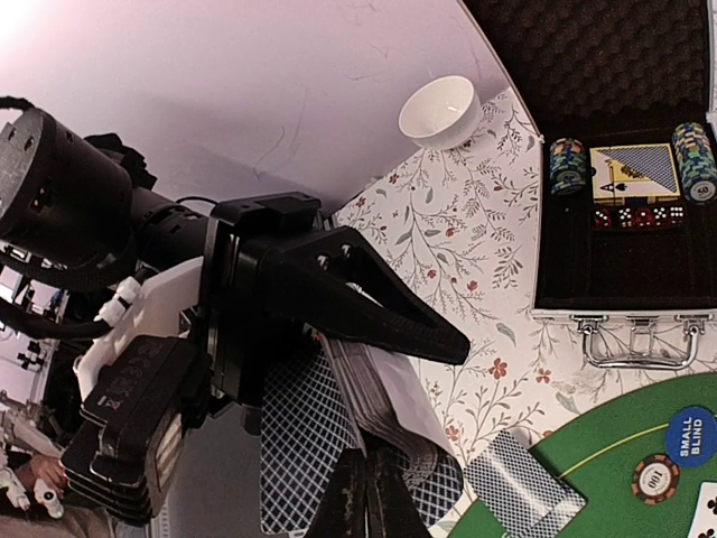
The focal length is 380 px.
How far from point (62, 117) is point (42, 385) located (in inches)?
119.16

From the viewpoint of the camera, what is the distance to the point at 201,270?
136mm

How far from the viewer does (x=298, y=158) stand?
23.74 inches

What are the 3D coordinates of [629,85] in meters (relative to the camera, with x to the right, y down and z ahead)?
(0.263, -0.177, 0.281)

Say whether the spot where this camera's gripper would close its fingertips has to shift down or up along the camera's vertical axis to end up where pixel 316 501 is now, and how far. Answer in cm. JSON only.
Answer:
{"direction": "down", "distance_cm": 1.7}

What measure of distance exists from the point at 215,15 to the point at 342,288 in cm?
48.1

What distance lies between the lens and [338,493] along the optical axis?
6.9 cm

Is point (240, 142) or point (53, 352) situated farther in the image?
point (53, 352)

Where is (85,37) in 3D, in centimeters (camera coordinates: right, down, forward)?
(-38.6, -32.2, 37.2)

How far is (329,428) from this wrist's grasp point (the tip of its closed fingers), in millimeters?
24

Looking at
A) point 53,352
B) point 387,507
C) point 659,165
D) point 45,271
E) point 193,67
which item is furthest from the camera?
point 53,352

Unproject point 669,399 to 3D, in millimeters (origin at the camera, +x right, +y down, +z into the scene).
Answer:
(249, 107, 225)

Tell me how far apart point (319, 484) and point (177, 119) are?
565mm

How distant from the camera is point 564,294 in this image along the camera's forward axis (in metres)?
0.31

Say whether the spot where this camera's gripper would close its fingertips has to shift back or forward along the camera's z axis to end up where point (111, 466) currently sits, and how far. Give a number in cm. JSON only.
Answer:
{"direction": "back", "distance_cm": 2.9}

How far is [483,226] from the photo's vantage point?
425 millimetres

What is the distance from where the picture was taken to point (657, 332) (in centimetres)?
25.6

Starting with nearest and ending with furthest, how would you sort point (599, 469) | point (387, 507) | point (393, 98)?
point (387, 507)
point (599, 469)
point (393, 98)

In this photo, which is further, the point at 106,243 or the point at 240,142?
the point at 240,142

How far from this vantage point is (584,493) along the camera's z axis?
236 millimetres

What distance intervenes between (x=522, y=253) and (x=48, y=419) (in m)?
3.10

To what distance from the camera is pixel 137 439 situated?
2.74 inches

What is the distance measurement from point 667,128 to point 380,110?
0.41 meters

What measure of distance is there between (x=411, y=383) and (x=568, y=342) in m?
0.26

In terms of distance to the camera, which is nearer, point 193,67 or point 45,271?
point 45,271

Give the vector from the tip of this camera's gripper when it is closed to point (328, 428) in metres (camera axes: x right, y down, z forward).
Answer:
(-0.011, -0.001, 0.022)

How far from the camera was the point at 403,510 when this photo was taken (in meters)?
0.06
